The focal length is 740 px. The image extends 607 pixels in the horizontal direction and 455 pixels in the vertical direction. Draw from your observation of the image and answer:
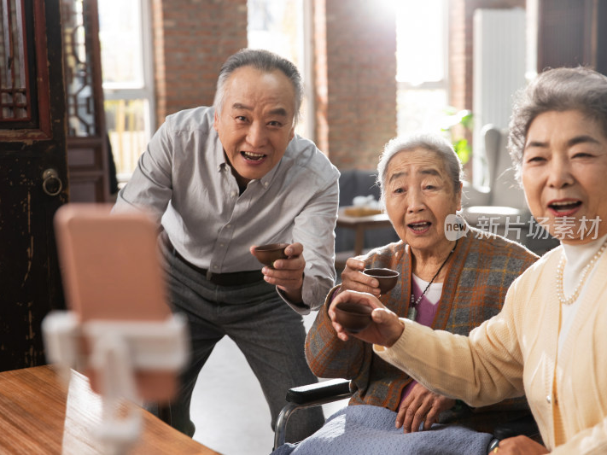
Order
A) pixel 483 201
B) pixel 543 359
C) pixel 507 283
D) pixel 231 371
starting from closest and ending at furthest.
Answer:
pixel 543 359, pixel 507 283, pixel 231 371, pixel 483 201

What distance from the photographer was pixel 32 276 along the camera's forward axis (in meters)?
2.38

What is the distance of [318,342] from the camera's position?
1.88 m

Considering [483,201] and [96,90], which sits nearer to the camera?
[96,90]

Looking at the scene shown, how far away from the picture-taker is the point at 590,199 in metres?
1.25

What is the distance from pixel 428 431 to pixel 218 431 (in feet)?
6.51

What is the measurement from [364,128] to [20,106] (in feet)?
20.5

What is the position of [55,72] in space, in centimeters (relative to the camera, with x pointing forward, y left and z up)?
(235, 79, 50)

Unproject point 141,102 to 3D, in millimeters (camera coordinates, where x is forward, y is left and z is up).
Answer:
(7362, 1625, 1249)

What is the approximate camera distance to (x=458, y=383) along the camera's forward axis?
150cm

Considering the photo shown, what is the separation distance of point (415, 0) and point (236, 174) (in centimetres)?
710

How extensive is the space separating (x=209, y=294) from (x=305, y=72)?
20.2ft

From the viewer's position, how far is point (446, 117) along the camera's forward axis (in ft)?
28.0

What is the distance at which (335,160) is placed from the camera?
26.9 ft

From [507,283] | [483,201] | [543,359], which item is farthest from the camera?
[483,201]

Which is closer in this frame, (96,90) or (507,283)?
(507,283)

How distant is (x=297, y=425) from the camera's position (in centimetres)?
235

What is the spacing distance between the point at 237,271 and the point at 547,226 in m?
1.33

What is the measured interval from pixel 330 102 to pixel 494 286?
644cm

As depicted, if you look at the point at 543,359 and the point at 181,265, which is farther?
the point at 181,265

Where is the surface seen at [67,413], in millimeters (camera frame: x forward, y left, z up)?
(1589, 512, -403)

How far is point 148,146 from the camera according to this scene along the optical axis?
7.79ft

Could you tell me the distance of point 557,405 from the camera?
4.30 feet
